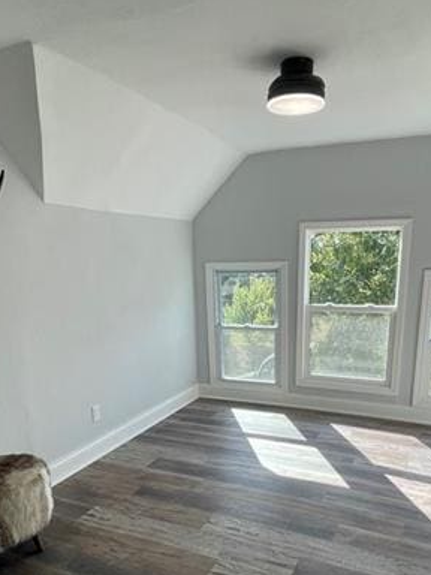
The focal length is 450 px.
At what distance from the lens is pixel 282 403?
4425mm

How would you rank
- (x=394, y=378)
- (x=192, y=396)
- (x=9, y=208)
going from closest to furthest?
1. (x=9, y=208)
2. (x=394, y=378)
3. (x=192, y=396)

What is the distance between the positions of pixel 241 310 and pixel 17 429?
2.57 m

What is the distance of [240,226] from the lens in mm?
4558

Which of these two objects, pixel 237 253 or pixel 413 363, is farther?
pixel 237 253

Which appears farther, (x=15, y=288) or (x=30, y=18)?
(x=15, y=288)

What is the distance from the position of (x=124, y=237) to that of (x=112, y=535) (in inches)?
88.6

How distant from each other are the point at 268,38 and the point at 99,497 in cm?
262

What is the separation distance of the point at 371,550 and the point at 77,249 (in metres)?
2.60

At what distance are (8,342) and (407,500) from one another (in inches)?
102

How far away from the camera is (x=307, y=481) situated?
9.21ft

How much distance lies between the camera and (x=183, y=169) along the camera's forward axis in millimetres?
3929

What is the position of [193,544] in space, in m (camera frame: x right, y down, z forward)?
(-0.11, 1.37, 2.14)

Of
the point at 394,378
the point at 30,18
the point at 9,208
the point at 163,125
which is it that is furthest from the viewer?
the point at 394,378

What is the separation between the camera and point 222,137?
390 cm

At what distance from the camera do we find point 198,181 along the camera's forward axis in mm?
4257

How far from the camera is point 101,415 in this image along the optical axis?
3.33m

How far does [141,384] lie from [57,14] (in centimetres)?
263

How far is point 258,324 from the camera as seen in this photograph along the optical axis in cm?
457

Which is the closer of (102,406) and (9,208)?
(9,208)

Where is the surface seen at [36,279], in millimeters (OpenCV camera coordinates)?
(-1097, -8, 2845)

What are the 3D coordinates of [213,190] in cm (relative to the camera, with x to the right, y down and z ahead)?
(-1, -85, 460)

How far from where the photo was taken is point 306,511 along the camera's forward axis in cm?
243
